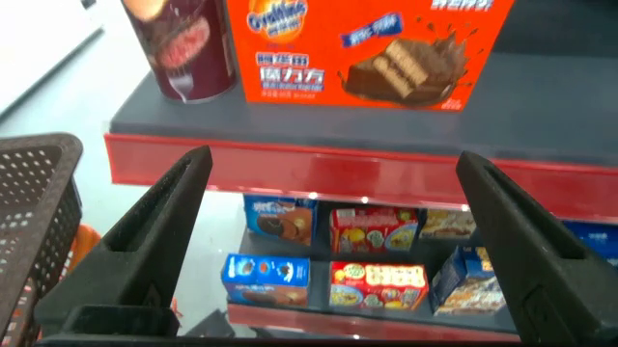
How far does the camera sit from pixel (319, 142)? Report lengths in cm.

22.9 cm

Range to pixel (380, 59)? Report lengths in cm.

21.5 cm

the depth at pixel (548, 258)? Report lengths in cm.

7.8 cm

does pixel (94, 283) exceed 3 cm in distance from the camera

yes

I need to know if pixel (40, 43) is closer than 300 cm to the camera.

yes

